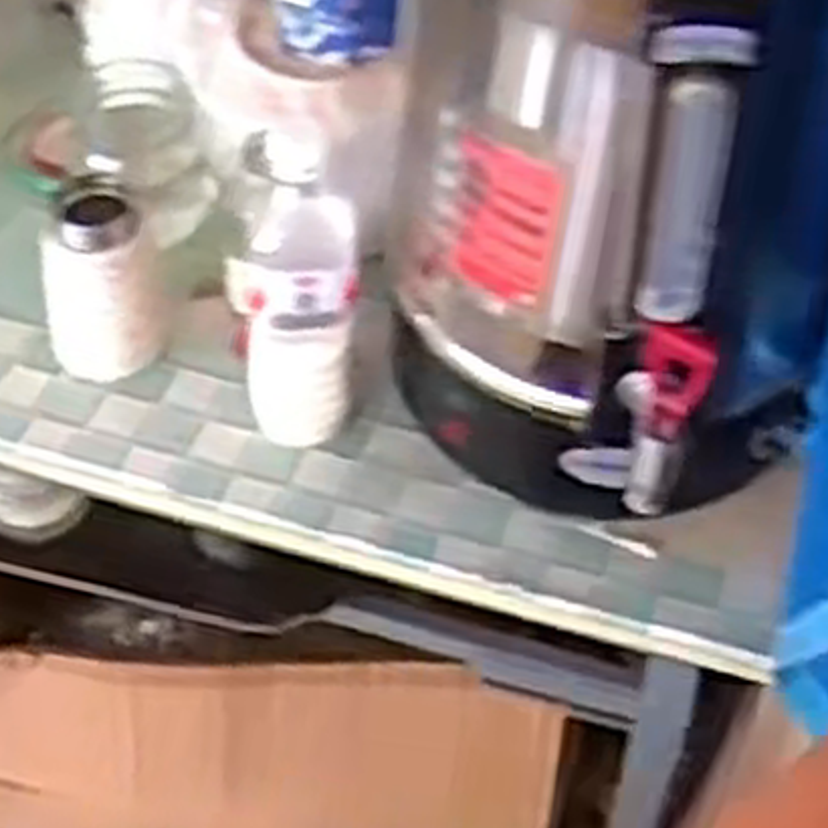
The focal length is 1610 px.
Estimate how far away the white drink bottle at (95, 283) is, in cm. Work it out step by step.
Opposite edges: (88, 185), (114, 384)
True span ≈ 12.5 cm
Apparent span = √((114 - 88)² + (384 - 185)²) = 201 px
Depth = focal length · true span / apparent span = 1610 · 12.5 / 201 = 100.1 cm
